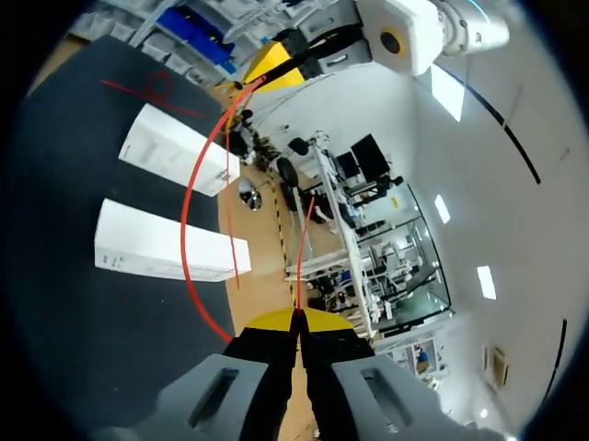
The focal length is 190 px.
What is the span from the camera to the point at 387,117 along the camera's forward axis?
2.837 meters

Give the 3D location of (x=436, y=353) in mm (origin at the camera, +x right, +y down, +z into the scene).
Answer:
(2849, 2672, 2588)

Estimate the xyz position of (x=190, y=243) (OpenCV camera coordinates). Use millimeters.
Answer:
(-164, 27, 260)

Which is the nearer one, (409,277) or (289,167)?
(289,167)

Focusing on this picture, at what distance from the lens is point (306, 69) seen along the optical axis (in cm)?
13.8

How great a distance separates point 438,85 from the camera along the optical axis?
146.0 centimetres

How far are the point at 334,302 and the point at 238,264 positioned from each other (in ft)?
8.655

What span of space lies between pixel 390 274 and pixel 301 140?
223.8cm

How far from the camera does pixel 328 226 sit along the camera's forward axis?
3.990 metres

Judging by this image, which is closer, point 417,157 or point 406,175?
point 417,157

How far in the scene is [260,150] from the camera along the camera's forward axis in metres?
2.555

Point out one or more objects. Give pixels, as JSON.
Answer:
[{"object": "tape", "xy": [185, 211]}]

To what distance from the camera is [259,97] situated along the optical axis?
2.133 metres

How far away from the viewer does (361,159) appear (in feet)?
7.652

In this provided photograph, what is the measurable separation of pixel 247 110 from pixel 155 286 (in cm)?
207.3

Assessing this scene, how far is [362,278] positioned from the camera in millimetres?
1705

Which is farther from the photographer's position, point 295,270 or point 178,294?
point 295,270

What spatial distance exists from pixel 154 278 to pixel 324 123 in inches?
124.42
